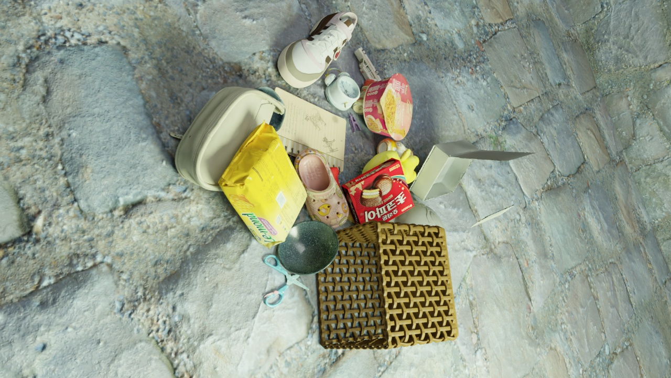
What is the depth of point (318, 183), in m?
1.066
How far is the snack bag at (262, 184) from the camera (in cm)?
98.5
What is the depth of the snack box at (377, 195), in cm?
118.5
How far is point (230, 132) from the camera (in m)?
0.928
